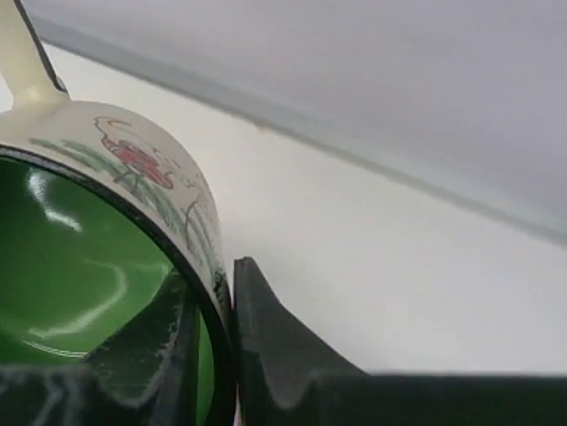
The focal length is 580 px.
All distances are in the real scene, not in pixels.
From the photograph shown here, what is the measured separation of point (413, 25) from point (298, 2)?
0.083 meters

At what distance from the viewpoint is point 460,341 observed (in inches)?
16.75

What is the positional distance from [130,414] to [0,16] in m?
0.155

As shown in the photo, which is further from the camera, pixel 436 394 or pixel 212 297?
pixel 212 297

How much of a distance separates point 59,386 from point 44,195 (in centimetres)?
15.4

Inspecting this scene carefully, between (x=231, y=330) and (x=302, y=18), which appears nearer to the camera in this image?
(x=231, y=330)

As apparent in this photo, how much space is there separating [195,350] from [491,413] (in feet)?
0.192

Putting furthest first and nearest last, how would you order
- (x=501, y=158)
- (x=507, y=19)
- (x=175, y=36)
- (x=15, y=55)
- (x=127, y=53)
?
1. (x=127, y=53)
2. (x=175, y=36)
3. (x=501, y=158)
4. (x=507, y=19)
5. (x=15, y=55)

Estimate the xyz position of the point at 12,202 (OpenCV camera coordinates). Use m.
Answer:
(-0.084, -0.003, 0.169)

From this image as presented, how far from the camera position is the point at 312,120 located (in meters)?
0.520

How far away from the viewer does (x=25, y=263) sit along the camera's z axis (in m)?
0.170

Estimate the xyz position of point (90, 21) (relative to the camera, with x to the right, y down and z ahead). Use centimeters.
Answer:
(-19.1, -19.0, 54.7)

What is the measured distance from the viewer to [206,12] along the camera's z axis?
462 millimetres

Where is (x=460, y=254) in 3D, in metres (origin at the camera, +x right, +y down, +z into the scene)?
(0.134, 0.031, 0.455)

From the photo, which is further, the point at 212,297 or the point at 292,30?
the point at 292,30

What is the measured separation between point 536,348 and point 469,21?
0.231 metres

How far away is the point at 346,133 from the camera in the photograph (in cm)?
51.3

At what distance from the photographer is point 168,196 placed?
0.124m

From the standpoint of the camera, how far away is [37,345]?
0.555 feet

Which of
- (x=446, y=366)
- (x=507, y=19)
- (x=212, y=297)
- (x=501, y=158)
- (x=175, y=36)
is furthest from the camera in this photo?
(x=175, y=36)

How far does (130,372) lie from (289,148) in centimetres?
43.1

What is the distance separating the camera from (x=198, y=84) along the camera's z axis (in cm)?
54.3

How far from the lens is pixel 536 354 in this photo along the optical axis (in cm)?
42.2
